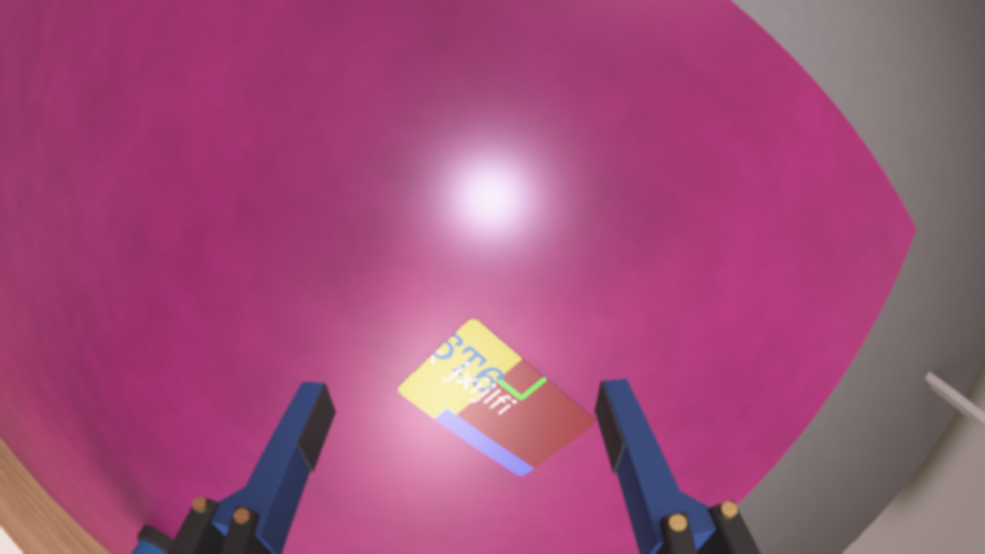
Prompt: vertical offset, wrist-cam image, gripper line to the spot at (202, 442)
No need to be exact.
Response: 4 inches down.

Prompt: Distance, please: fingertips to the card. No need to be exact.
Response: Around 2 inches.

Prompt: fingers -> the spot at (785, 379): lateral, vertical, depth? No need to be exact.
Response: 7 inches to the right, 2 inches down and 1 inch forward.

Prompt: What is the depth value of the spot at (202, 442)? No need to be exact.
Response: Around 8 inches.

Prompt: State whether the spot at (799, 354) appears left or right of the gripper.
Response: Right.

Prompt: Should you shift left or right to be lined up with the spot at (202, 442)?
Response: Left.

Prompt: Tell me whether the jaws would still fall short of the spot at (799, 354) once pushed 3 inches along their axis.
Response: No.

